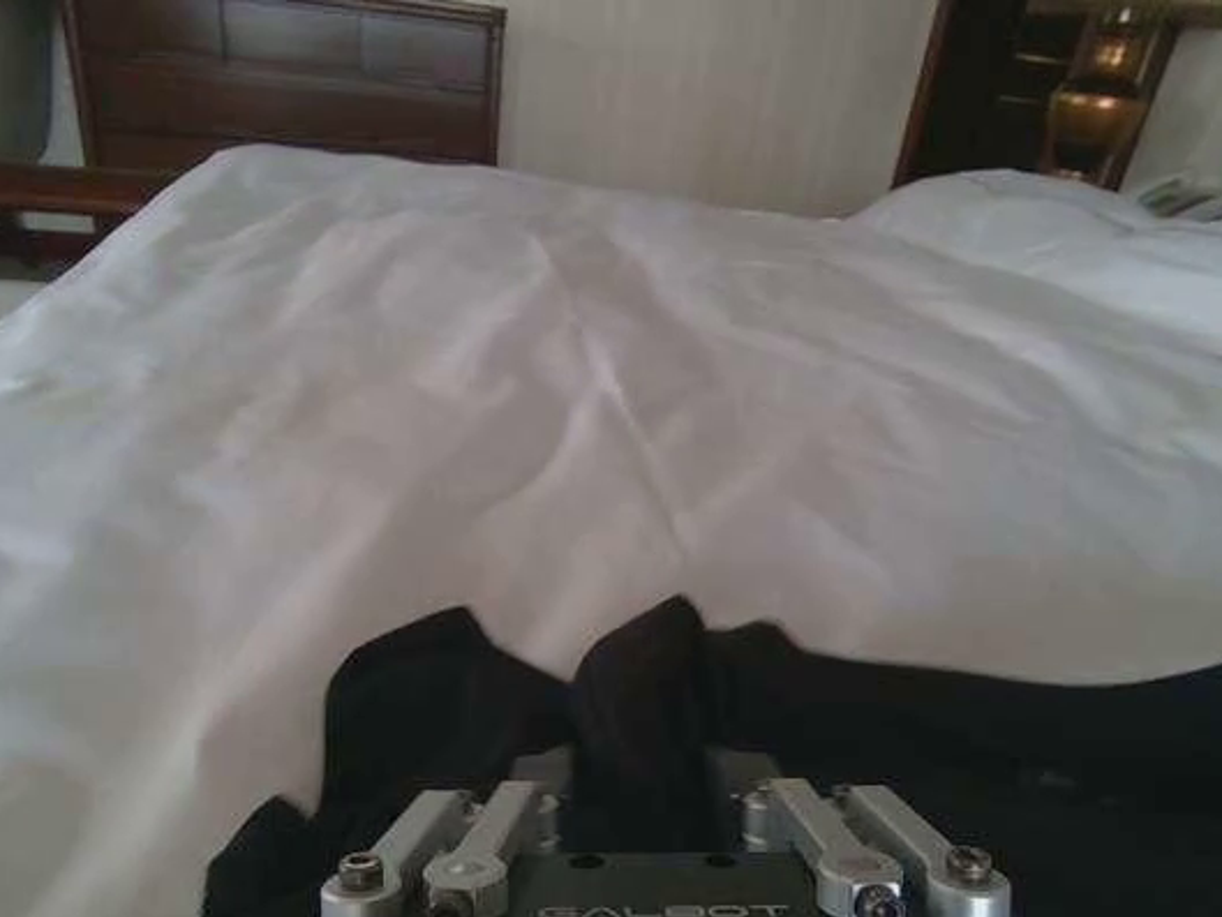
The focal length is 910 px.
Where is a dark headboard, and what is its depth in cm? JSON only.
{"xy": [179, 79], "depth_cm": 241.8}
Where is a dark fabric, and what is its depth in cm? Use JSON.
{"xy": [1139, 809], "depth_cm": 26.8}
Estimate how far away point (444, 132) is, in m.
2.607
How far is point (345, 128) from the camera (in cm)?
255.4
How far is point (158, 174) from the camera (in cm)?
127.2
